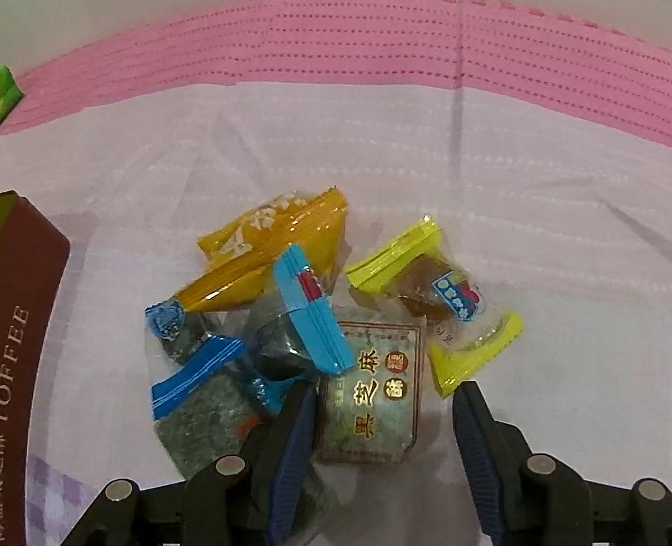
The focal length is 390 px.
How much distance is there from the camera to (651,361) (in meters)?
0.12

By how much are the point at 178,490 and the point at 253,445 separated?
2.2 centimetres

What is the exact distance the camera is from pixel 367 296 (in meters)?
0.13

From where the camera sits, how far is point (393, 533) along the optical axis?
4.25 inches

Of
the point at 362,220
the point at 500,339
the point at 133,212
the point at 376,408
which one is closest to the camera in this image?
the point at 376,408

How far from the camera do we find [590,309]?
13.4cm

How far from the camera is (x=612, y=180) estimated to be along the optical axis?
162 millimetres

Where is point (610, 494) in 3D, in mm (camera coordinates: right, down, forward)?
(57, 48, 58)

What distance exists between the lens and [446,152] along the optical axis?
0.591ft

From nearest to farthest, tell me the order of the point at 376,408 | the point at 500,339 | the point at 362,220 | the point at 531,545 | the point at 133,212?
the point at 531,545 < the point at 376,408 < the point at 500,339 < the point at 362,220 < the point at 133,212

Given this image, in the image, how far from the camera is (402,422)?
0.327 feet

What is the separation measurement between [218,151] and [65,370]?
0.14 m

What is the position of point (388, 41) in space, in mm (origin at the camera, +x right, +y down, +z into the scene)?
(31, -162, 236)

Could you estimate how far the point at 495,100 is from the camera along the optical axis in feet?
0.64

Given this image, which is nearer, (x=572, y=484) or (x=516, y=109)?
(x=572, y=484)

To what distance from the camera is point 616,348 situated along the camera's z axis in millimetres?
124

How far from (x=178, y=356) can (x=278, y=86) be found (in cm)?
17.4

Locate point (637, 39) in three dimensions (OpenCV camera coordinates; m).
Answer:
(0.253, -0.214, 0.217)

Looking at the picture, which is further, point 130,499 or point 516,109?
point 516,109

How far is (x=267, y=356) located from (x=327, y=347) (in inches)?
0.79

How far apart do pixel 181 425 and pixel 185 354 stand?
2.5cm

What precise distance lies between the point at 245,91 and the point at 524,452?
0.24m
